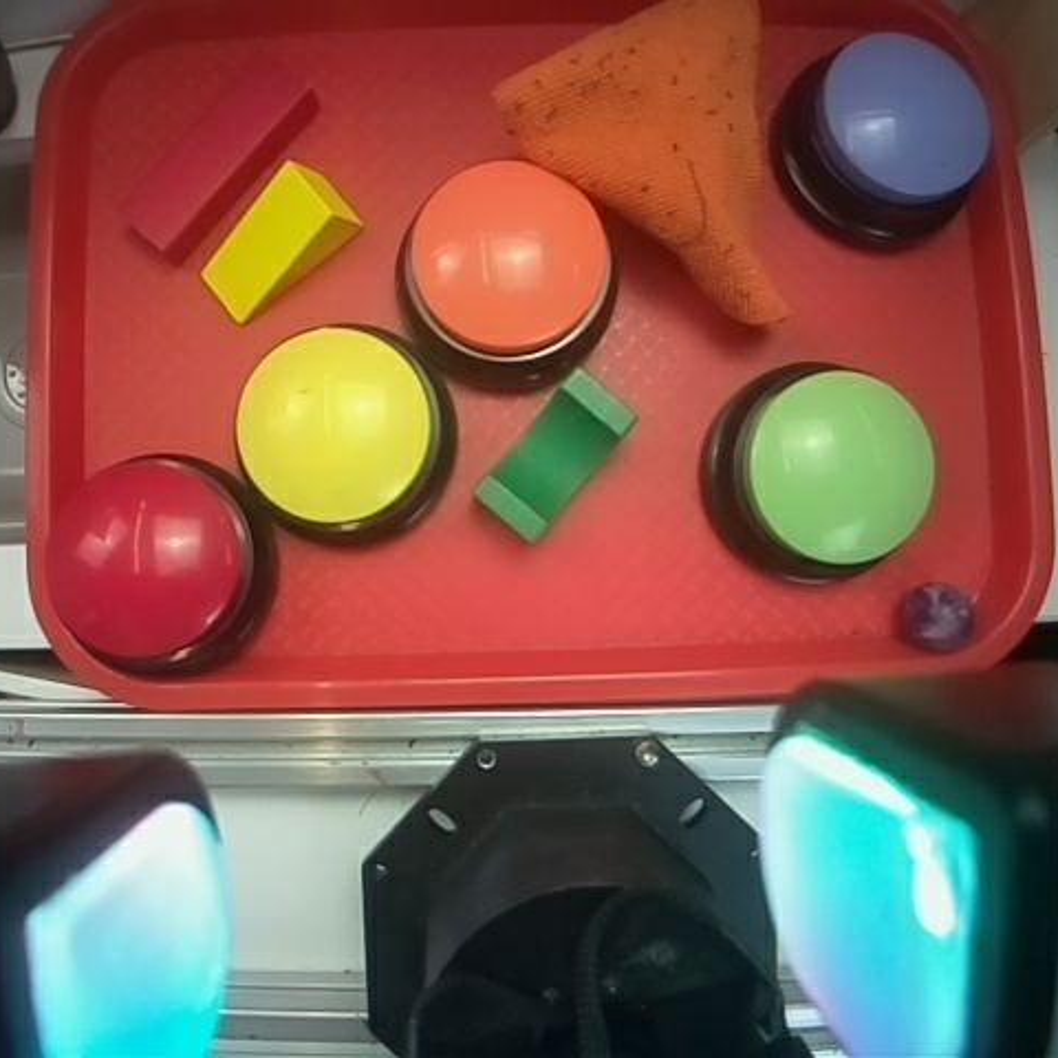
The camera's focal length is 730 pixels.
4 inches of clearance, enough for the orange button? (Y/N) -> Y
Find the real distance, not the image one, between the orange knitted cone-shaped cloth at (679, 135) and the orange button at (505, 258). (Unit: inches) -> 2.9 inches
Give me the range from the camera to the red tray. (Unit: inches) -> 11.6 inches
